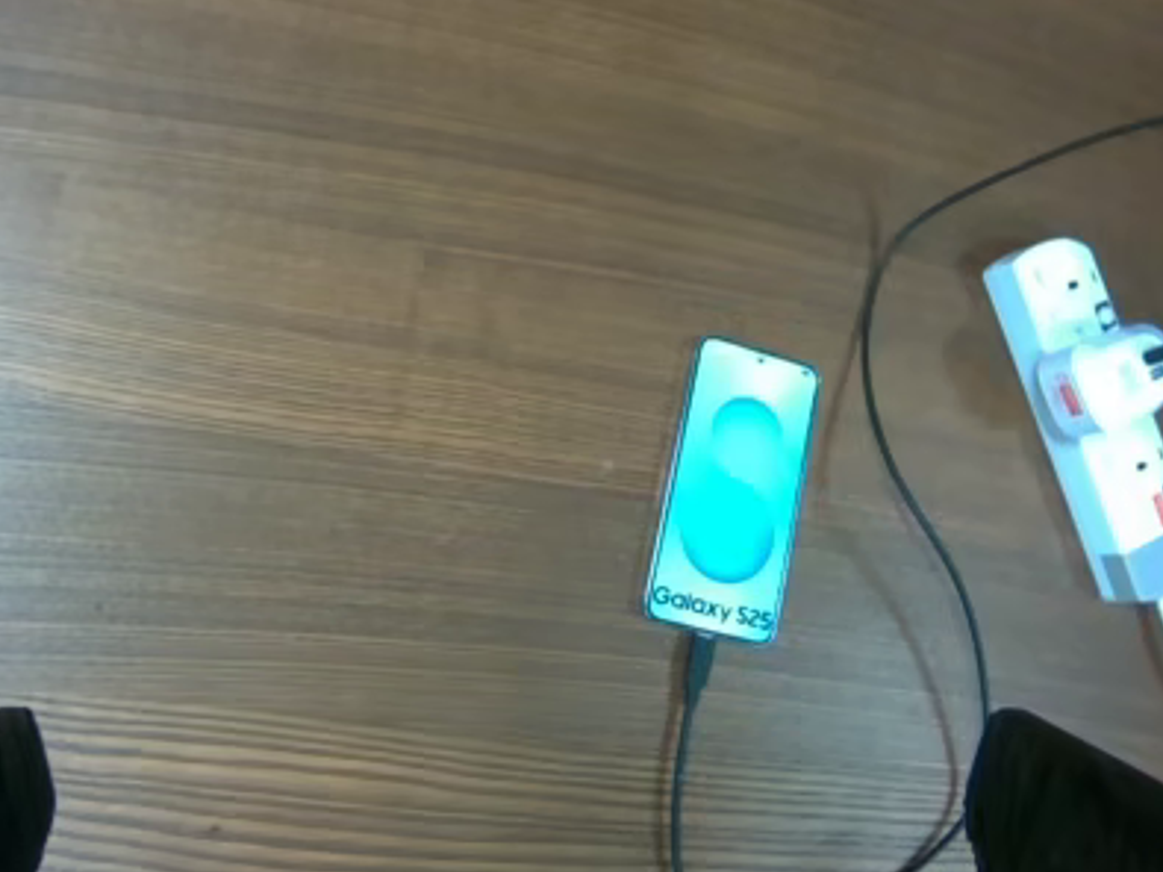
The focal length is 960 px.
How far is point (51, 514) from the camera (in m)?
0.403
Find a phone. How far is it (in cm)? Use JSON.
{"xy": [743, 437], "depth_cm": 48.7}
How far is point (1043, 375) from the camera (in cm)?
51.5
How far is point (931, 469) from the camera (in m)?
0.522
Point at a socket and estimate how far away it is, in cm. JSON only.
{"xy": [1117, 475], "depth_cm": 52.5}
